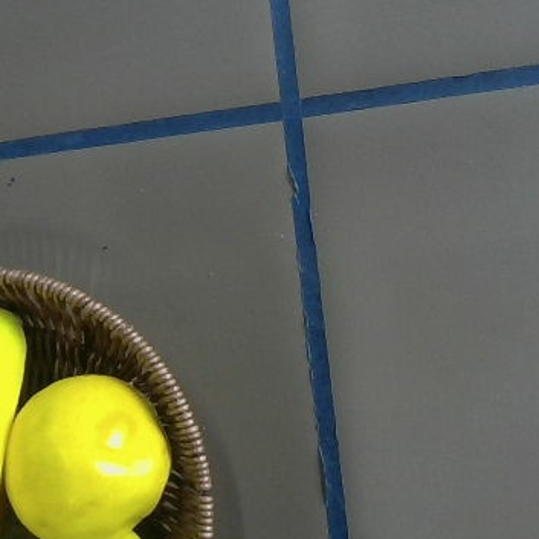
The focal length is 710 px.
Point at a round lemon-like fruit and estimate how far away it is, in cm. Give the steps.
Location: (86, 469)
Endpoints: (41, 390), (126, 531)
Span in pixels = √((126 − 41)² + (531 − 390)²) = 165 px
Real span ≈ 7.4 cm
Depth = focal length × real span / span in pixels = 710 × 7.4 / 165 = 31.8 cm
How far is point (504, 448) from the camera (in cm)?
35.7
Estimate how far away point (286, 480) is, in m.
0.369
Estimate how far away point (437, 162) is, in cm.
36.0
